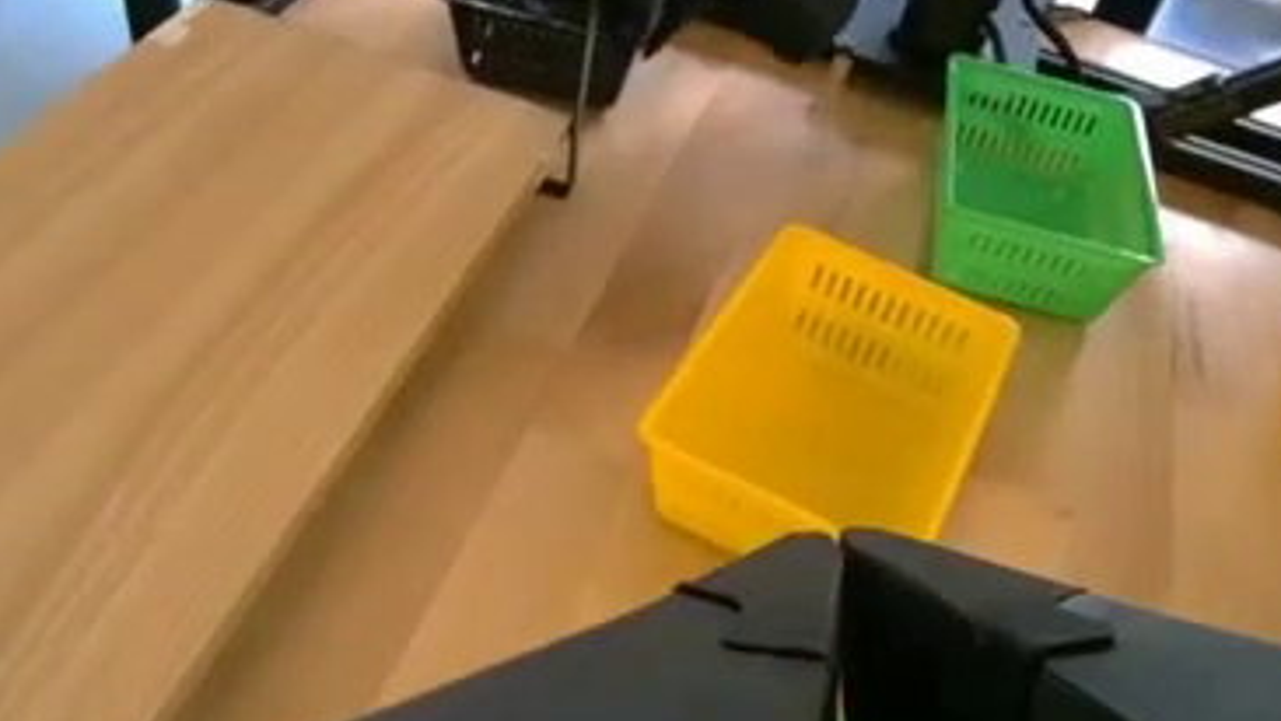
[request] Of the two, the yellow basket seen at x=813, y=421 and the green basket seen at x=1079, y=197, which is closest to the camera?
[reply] The yellow basket
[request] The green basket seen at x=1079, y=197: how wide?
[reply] ~12.5 centimetres
